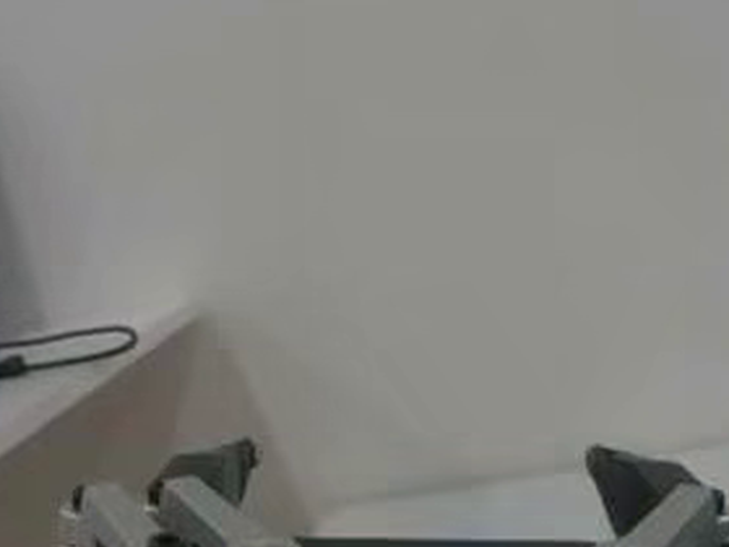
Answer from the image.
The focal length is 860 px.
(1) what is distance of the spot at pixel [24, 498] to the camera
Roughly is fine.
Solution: 82 cm
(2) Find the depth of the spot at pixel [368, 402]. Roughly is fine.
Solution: 73 cm
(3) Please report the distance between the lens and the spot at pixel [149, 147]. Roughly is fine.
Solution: 73 cm
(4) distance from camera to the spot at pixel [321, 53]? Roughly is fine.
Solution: 68 cm
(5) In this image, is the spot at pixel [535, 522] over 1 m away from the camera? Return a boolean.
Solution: false
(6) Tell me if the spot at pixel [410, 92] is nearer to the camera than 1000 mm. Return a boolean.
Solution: true
